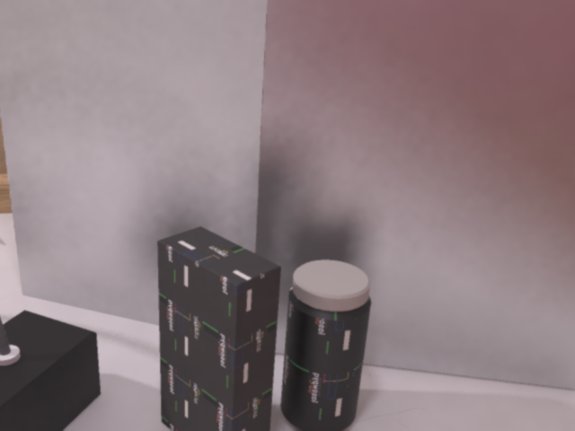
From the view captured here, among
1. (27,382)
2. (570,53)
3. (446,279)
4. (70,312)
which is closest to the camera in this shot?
(27,382)

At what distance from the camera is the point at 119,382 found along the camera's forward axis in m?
0.58

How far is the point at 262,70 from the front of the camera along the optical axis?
0.54 metres

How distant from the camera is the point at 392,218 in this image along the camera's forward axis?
568 millimetres

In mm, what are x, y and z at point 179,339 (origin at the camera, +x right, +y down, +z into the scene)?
(-85, 98, 482)

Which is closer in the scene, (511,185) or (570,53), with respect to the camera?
(570,53)

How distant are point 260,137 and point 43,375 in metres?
0.27

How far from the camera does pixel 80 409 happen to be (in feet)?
1.76

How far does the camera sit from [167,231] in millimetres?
626

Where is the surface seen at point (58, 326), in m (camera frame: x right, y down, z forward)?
(-0.203, 0.098, 0.537)

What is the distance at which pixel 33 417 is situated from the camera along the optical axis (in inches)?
18.75

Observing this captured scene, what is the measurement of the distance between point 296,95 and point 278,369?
0.27 meters

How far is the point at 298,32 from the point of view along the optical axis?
513 millimetres

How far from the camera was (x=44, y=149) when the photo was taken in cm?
63.0

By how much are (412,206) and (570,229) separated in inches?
5.53

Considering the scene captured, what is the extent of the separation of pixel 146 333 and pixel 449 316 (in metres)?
0.32

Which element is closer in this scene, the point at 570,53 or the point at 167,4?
the point at 570,53
